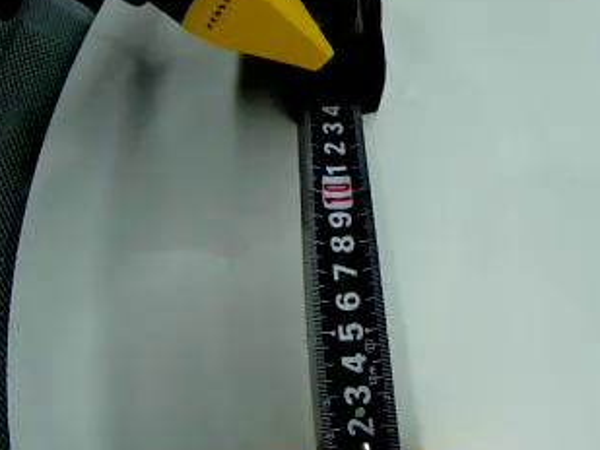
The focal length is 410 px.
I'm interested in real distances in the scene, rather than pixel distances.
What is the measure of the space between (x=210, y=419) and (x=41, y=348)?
9.6cm

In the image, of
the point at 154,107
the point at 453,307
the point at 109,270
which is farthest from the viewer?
the point at 154,107

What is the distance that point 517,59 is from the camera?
171 millimetres

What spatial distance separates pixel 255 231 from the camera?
159 mm

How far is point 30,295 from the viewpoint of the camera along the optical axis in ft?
0.571

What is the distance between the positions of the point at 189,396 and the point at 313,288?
0.210ft

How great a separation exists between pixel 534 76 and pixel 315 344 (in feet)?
0.520

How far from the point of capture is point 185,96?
0.655 feet

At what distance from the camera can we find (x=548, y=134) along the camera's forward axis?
0.494 feet

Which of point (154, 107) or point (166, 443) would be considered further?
point (154, 107)

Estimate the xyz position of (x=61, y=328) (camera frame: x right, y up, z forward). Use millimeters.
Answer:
(-112, -44, 162)

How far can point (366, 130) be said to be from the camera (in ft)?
0.550

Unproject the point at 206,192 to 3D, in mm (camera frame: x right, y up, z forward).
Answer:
(-40, 14, 171)

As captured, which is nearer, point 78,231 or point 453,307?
point 453,307

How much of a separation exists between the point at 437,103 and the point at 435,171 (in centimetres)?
3.6

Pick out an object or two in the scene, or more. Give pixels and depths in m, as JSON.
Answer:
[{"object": "blade", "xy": [346, 289], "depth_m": 0.125}]

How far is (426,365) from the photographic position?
0.413 feet

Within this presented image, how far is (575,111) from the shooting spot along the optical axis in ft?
0.502
